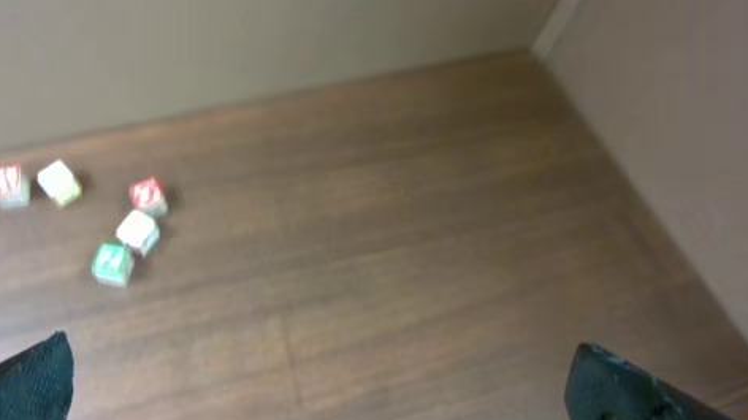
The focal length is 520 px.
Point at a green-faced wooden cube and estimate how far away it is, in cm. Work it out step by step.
Position in the image: (111, 262)
Endpoints: (93, 259), (132, 268)
Size in pixels = √((132 − 93)² + (268 − 259)²) = 40 px
Real size ≈ 3.9 cm
Distance from the camera = focal length × real size ÷ size in pixels = 520 × 3.9 ÷ 40 = 50.7 cm
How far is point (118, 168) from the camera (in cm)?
61.5
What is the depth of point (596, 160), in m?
0.684
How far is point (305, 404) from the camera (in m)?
0.494
